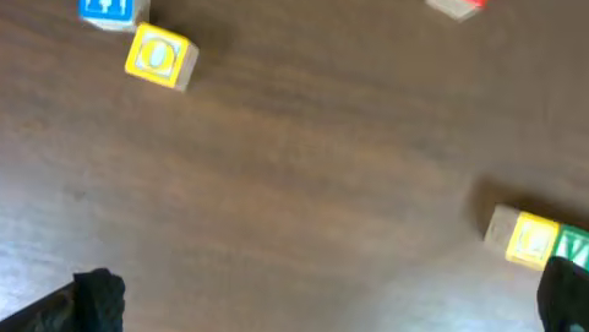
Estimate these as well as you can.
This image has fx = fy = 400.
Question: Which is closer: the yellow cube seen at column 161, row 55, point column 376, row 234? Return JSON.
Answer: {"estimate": "yellow cube seen at column 161, row 55"}

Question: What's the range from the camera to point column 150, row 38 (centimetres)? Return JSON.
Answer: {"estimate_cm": 23.9}

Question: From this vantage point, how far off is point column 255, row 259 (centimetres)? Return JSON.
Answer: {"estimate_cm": 28.4}

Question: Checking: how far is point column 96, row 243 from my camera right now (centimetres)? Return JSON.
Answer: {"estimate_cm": 28.0}

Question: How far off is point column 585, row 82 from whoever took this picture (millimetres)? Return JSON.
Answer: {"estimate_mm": 279}

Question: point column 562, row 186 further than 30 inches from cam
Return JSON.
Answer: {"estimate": false}

